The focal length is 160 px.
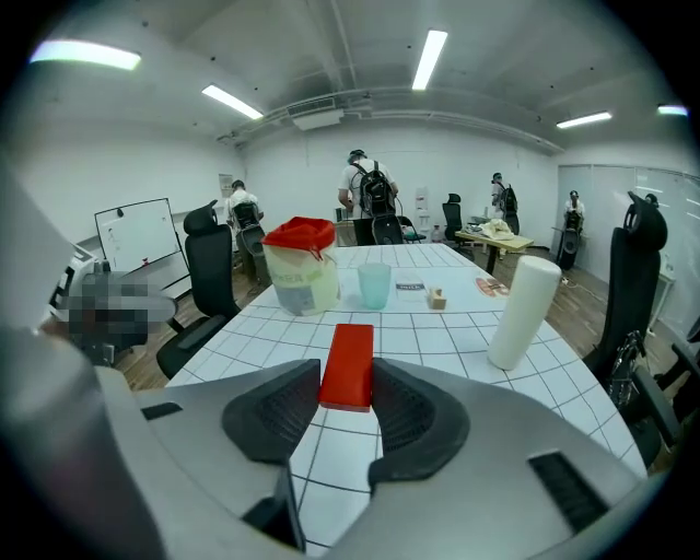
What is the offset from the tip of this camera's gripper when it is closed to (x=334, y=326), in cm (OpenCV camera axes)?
(-2.2, 5.5, 24.5)

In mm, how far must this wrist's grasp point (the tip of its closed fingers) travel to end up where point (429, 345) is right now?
240

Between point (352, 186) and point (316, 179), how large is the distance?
2.38 metres

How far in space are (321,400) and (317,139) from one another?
4.43 m

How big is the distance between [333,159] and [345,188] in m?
2.36

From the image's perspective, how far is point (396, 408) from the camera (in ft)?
0.24

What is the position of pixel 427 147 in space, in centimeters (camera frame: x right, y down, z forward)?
(169.7, -277.4, 279.0)

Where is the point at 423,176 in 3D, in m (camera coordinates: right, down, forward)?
(1.629, -2.147, 3.035)

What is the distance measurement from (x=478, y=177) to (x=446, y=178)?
78.8cm

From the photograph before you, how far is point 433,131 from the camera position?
2.63 metres

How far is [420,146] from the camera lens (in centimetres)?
280.9

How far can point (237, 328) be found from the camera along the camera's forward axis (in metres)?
0.36

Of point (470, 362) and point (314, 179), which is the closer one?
point (470, 362)

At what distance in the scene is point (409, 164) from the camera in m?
3.00

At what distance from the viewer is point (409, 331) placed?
31.2 cm

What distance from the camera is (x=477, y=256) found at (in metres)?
2.79

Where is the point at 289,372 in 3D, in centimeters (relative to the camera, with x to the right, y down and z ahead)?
(-3.2, 5.2, 8.0)

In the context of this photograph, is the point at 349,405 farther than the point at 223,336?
No

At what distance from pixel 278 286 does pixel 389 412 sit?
35.9 cm

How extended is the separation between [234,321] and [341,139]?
411.0cm

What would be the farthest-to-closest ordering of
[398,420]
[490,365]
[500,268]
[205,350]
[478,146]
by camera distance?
1. [478,146]
2. [500,268]
3. [205,350]
4. [490,365]
5. [398,420]

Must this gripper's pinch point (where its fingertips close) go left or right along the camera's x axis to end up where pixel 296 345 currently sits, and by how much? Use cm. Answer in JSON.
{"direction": "left", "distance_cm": 9.3}

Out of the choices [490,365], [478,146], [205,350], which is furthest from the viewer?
[478,146]

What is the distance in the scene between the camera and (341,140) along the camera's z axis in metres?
3.04

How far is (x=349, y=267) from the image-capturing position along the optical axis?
0.68 m

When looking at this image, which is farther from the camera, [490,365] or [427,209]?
[427,209]

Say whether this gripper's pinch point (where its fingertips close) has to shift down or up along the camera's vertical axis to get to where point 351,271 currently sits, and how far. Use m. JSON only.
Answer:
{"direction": "up", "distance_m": 0.073}
